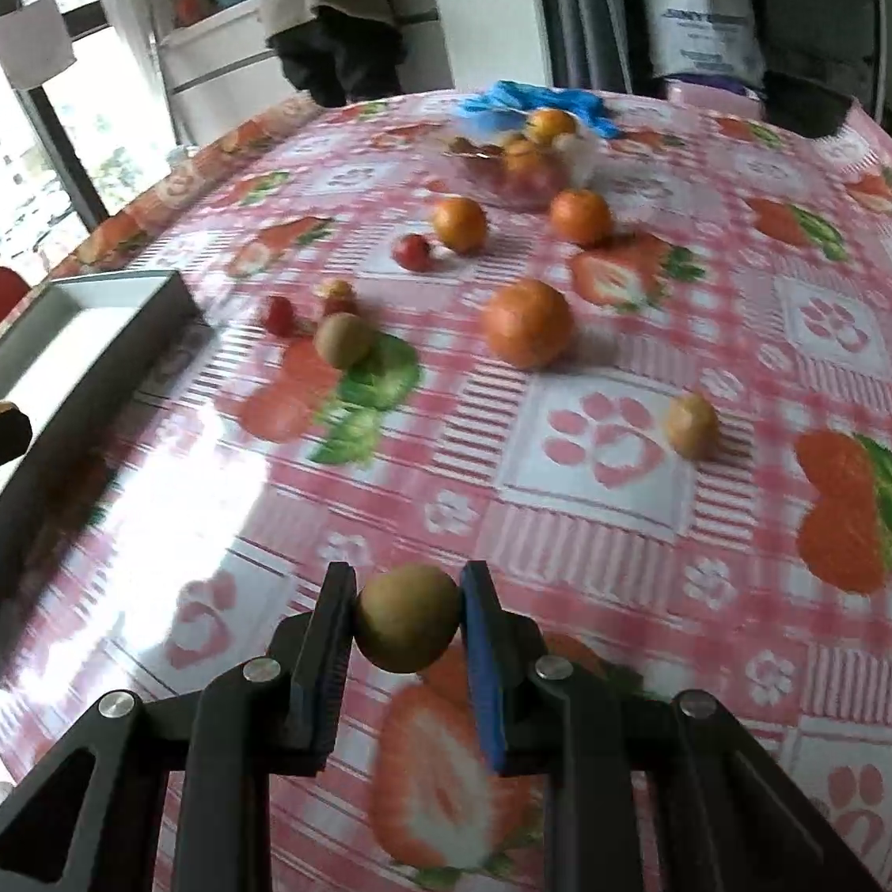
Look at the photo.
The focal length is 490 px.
Question: After turning the image 90 degrees clockwise, is the tan round fruit at 343,337 below or above the orange fruit at 528,323?
Answer: Above.

Question: Using a depth slice that isolates whichever of the orange fruit at 528,323 and the small brownish-yellow fruit at 409,605 is nearer, would the slice contain the small brownish-yellow fruit at 409,605?
Answer: Yes.

Question: Of the tan round fruit at 343,337 or the orange fruit at 528,323, which would a right-moving sweep hit last?
Answer: The orange fruit.

Question: To stretch a string straight from the camera to one object, which needs the longer string, the small brownish-yellow fruit at 409,605 or the tan round fruit at 343,337?
Answer: The tan round fruit.

